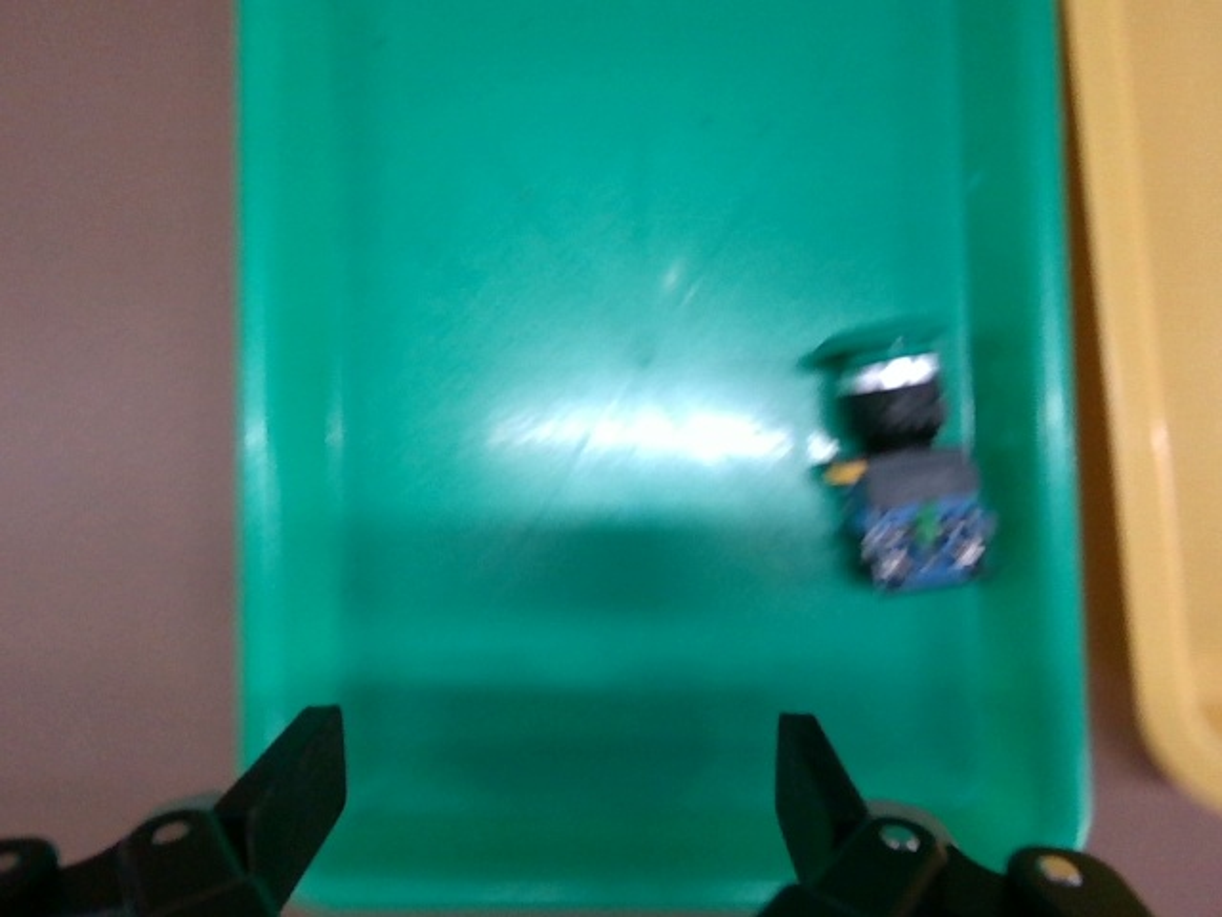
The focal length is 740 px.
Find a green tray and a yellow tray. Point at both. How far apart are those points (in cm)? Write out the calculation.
Green tray: at (558, 237), depth ~ 24.9 cm
Yellow tray: at (1142, 56), depth ~ 24.2 cm
Offset in the image plane ~ 20.2 cm
Depth offset = 24.9 - 24.2 = 0.7 cm
Total distance = sqrt(offset in the image plane**2 + depth offset**2) = sqrt(20.2**2 + 0.7**2) = 20.2 cm
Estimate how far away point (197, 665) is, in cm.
24.8
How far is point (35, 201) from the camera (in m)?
0.256
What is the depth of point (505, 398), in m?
0.247
